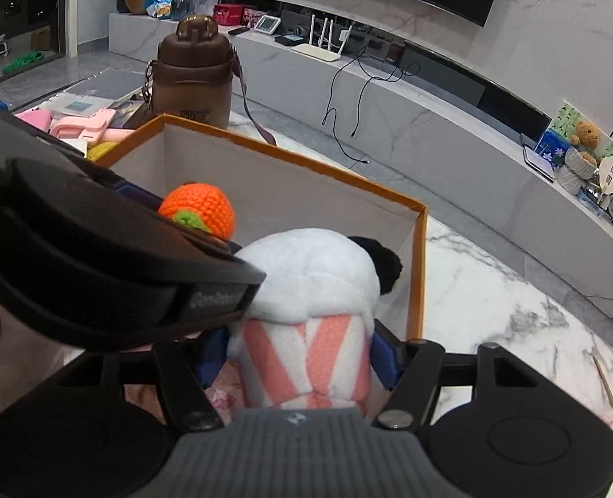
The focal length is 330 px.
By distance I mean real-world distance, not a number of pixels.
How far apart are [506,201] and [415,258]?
3.845 feet

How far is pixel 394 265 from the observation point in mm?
169

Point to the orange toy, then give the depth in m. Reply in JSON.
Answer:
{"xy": [198, 208], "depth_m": 0.156}

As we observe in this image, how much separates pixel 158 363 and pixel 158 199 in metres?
0.109

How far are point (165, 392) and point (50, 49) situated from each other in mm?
3017

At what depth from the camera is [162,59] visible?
32.7 centimetres

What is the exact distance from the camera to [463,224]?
1.174 meters

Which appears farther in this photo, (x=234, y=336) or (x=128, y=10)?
(x=128, y=10)

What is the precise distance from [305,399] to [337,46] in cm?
151.8

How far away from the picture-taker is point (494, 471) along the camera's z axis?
0.040 m

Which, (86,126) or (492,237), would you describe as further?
(492,237)

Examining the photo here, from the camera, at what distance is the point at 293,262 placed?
12.6 centimetres

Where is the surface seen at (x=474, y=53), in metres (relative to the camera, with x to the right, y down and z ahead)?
(0.693, -0.799, 1.063)

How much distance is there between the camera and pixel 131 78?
1.658ft

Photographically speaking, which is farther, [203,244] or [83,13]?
[83,13]

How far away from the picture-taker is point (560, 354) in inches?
12.01

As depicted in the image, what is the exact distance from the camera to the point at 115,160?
0.640 ft

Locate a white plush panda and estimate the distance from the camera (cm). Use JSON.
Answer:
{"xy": [309, 284], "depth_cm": 11.8}

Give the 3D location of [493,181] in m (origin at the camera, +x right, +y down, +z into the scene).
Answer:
(0.708, -0.253, 1.097)
